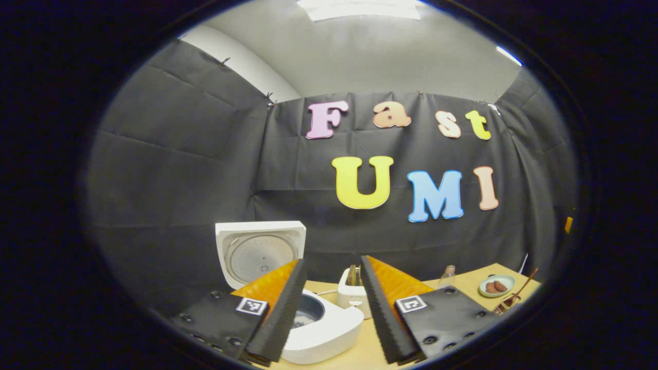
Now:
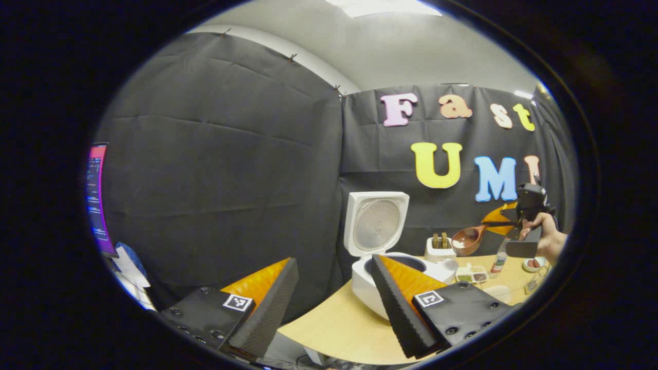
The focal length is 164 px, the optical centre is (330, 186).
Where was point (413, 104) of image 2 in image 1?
[343, 113]
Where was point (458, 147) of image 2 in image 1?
[389, 161]
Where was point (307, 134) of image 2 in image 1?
[218, 148]
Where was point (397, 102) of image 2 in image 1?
[325, 111]
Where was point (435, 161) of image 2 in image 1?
[359, 178]
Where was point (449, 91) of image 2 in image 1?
[389, 98]
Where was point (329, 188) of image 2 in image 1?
[239, 207]
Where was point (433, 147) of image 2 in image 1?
[357, 161]
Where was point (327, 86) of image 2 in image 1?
[256, 94]
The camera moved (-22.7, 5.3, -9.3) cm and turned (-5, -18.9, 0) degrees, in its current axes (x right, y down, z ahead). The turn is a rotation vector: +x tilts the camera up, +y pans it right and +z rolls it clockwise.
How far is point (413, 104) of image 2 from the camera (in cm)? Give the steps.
In image 1: (343, 113)
Lens distortion: too large to triangulate
Depth by eye ≈ 100.5 cm
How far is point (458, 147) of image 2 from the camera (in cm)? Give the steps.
In image 1: (389, 161)
Lens distortion: too large to triangulate
Depth by eye ≈ 79.1 cm
